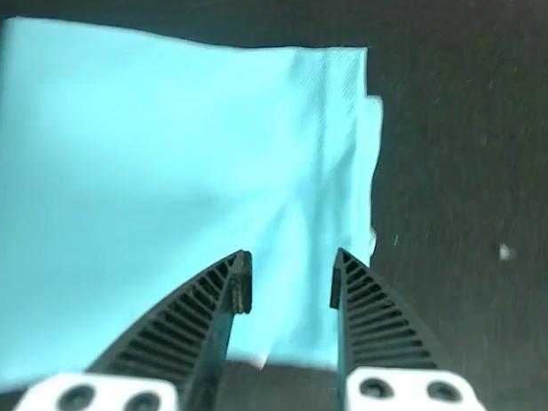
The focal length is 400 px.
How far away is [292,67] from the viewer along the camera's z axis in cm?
21.6

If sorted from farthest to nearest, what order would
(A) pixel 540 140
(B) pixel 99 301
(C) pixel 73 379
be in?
1. (A) pixel 540 140
2. (B) pixel 99 301
3. (C) pixel 73 379

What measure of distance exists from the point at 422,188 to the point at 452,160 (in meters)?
0.027

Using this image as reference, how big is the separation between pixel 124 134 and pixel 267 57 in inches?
3.35

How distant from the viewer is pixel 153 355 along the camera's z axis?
0.086 meters

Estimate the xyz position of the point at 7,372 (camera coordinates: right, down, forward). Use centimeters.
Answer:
(-10.9, 6.8, 16.3)

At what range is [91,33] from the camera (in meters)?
0.190

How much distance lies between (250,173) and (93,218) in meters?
0.077

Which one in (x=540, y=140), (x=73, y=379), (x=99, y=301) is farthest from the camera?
(x=540, y=140)

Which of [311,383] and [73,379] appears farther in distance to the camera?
[311,383]

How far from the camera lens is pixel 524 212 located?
0.799ft

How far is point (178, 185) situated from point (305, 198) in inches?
2.51

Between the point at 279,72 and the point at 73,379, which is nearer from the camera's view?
the point at 73,379

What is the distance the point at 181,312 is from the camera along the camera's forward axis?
9.9 cm

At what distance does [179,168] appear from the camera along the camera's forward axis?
194 millimetres

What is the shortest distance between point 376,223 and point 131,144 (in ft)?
0.432

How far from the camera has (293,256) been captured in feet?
0.658

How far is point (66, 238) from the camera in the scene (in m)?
0.177

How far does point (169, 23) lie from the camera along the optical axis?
0.203m

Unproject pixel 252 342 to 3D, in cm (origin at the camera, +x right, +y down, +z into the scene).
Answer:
(-1.0, 6.4, 19.0)

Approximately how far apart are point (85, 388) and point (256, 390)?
0.430ft

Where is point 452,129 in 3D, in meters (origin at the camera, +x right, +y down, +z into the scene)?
(0.105, -0.045, 0.239)

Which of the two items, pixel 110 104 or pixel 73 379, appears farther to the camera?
pixel 110 104
